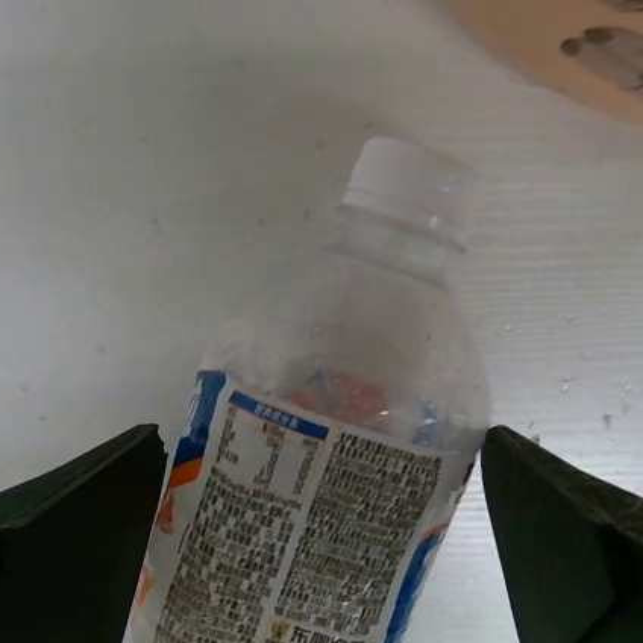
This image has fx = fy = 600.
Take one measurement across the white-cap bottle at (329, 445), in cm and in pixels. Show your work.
True span ≈ 6.1 cm
Edges: (193, 405), (463, 486)
Span in the image = sqrt((463 - 193)^2 + (486 - 405)^2) = 282 px
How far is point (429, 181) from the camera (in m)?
0.171
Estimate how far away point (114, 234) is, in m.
0.173
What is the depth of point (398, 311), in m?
0.179
